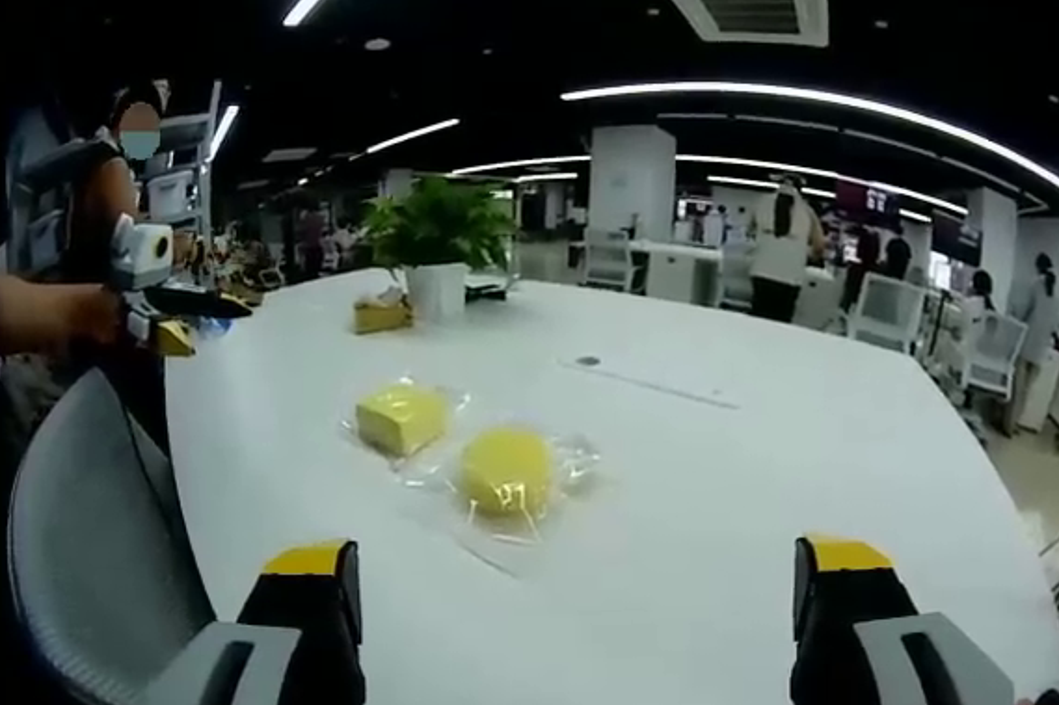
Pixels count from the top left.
To grasp the round yellow silicone block located at (507, 473), what opening width is needed?
roughly 0.074 meters
Which one is less deep in the scene, the yellow silicone cube located at (399, 417) or the potted plant located at (442, 231)?
the yellow silicone cube
Say the depth of the round yellow silicone block located at (507, 473).
roughly 0.305 meters
